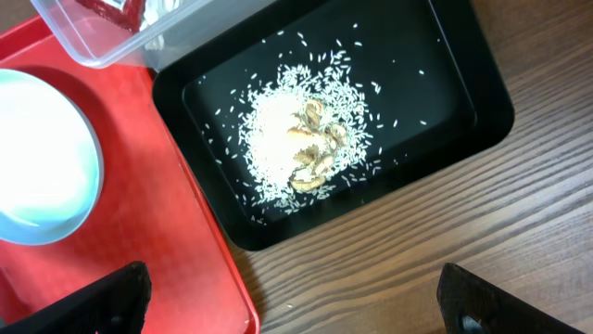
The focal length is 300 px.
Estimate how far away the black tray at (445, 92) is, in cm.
25.4
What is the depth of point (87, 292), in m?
0.070
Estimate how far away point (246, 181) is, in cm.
31.1
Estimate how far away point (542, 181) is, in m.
0.285
